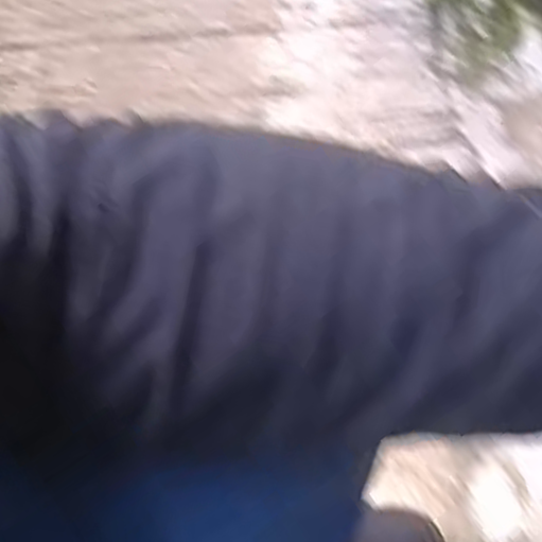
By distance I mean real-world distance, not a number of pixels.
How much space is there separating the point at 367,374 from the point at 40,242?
3.79 inches

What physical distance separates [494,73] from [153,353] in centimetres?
106.4

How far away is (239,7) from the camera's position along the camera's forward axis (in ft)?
4.244

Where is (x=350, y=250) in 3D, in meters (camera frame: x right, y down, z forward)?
(0.022, -0.006, 0.226)

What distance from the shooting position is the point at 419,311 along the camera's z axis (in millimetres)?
227

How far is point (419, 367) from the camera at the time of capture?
0.233 meters

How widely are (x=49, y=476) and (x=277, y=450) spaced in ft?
0.265

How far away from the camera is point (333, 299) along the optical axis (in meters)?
0.225

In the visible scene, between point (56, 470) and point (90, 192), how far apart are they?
107 mm

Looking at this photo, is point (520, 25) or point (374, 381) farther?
point (520, 25)

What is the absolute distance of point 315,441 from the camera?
258 millimetres

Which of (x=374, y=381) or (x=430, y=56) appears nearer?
(x=374, y=381)

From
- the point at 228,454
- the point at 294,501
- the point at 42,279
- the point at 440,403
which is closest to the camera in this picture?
the point at 42,279

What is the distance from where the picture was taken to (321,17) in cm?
127.3

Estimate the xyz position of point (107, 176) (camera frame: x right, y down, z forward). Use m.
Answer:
(-0.046, -0.026, 0.232)

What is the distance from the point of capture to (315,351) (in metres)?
0.232

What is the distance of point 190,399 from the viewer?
0.241 m

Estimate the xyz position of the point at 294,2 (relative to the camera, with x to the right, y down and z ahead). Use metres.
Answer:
(0.036, -0.421, 1.276)

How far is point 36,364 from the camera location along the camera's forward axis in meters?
0.224

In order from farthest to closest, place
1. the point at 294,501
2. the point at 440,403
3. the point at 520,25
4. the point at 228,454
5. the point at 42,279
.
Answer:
the point at 520,25 > the point at 294,501 > the point at 228,454 > the point at 440,403 > the point at 42,279

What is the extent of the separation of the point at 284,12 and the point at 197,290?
3.676 feet

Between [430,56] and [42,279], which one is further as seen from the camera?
[430,56]

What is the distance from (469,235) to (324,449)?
0.082 meters
